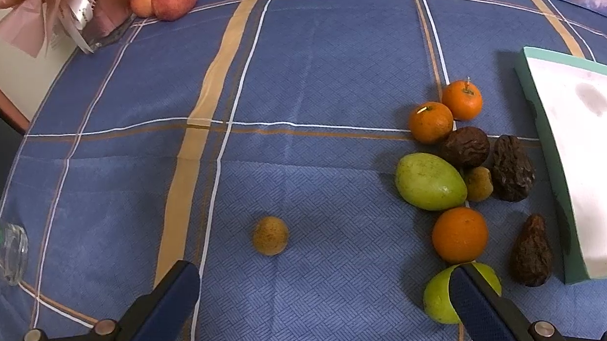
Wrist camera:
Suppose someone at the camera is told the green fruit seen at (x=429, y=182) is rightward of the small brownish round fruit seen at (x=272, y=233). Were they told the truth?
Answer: yes
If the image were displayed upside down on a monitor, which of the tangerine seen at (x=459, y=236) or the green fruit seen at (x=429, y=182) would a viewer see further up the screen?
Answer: the tangerine
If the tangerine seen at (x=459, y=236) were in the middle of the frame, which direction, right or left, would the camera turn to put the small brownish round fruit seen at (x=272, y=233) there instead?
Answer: left
